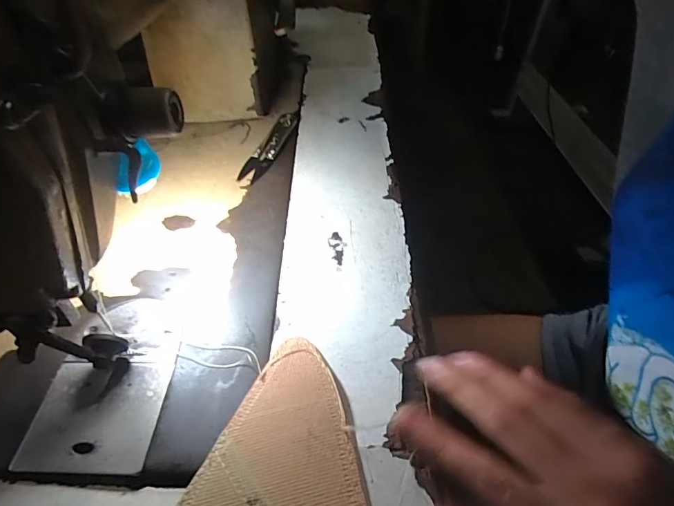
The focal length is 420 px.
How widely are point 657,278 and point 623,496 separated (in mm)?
145

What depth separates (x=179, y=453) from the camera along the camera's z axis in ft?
0.614

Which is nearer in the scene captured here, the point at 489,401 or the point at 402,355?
the point at 489,401

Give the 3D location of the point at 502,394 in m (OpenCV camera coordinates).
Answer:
(0.072, 0.062, 0.189)

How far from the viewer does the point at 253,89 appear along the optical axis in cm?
38.6

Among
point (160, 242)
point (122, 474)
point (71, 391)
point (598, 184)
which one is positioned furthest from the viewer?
point (598, 184)

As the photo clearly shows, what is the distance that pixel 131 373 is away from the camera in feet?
0.703

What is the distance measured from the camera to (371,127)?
0.383 meters

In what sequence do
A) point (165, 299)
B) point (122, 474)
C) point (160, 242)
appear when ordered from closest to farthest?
point (122, 474) → point (165, 299) → point (160, 242)

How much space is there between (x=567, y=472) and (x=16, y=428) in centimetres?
24.7

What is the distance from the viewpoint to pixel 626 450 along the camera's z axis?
15.9 centimetres

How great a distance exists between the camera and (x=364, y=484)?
0.580 feet

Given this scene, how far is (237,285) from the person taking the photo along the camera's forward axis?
10.24 inches

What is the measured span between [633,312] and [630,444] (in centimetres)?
13.4

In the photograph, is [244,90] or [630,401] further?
[244,90]

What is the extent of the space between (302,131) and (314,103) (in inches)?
2.11

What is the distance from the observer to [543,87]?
5.424 feet

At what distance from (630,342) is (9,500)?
0.346 meters

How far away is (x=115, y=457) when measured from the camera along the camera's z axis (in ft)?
0.603

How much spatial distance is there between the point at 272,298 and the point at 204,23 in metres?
0.253

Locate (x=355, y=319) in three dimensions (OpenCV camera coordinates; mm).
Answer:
(10, 38, 238)

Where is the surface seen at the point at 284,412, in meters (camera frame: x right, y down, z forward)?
(-0.026, 0.076, 0.196)

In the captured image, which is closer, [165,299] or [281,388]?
[281,388]
